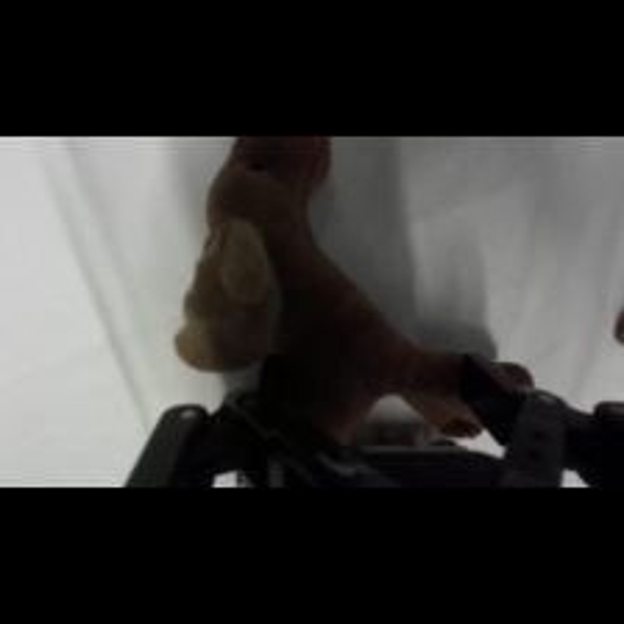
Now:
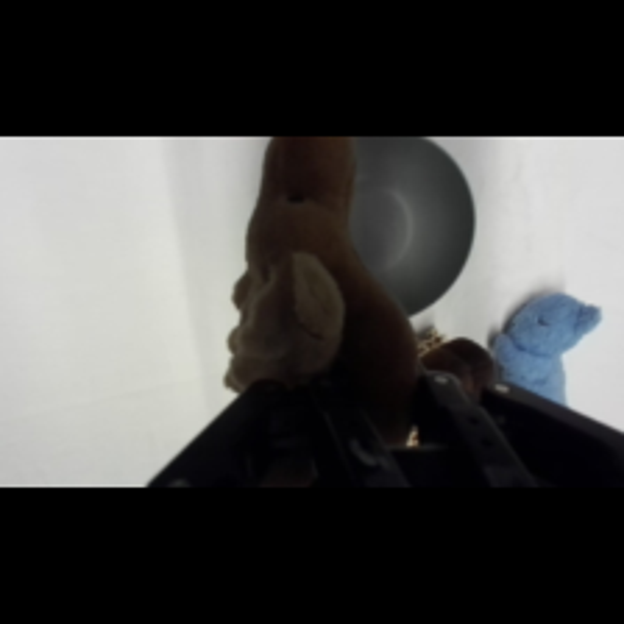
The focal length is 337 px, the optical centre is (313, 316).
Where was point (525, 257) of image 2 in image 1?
out of view
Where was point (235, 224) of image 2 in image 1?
out of view
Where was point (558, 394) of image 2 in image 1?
out of view
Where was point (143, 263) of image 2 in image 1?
out of view
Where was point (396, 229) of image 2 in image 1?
out of view
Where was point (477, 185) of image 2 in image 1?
out of view
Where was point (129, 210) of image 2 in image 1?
out of view
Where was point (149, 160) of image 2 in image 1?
out of view
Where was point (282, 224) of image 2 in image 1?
moved
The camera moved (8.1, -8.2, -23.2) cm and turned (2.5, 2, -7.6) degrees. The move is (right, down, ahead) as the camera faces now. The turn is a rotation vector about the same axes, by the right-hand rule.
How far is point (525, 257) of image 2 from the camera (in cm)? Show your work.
Match in image 1: out of view, so can't triangulate
Depth by eye ≈ 38.2 cm
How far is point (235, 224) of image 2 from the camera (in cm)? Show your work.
Match in image 1: out of view, so can't triangulate
Depth by eye ≈ 37.1 cm
